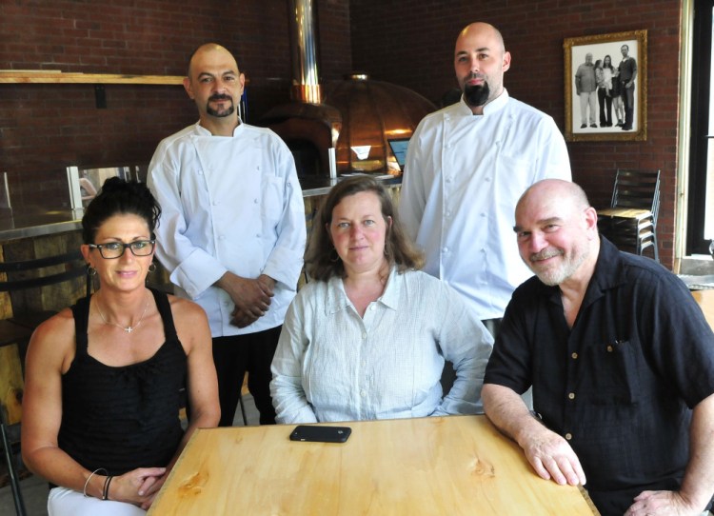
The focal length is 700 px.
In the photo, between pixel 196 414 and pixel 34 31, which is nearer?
pixel 196 414

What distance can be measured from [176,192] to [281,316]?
603 mm

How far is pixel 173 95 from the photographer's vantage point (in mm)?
6379

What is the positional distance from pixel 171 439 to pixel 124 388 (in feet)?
0.64

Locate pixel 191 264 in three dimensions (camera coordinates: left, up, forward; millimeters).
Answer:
(582, -22, 2461)

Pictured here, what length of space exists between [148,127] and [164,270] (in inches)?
117

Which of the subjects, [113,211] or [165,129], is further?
[165,129]

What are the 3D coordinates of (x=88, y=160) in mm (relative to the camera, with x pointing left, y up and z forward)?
(2247, 815, 5840)

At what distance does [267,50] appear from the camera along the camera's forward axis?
281 inches

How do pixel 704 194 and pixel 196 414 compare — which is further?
pixel 704 194

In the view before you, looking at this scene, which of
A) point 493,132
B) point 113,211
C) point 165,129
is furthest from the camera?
point 165,129

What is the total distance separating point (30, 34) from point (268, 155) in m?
3.75

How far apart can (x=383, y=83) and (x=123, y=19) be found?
8.53 ft

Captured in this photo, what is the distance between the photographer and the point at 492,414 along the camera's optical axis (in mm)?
1586

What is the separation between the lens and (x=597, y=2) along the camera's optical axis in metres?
6.42

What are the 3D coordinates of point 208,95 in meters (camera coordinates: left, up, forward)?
(0.54, 0.59, 2.54)

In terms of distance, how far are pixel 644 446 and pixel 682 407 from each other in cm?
12

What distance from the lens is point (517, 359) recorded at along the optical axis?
5.47ft

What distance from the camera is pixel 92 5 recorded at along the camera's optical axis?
5.80m

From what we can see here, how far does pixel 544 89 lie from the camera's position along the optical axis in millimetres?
6867

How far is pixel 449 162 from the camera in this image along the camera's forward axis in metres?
2.46

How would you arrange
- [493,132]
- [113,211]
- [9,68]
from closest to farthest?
[113,211] → [493,132] → [9,68]

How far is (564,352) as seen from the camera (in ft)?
5.28
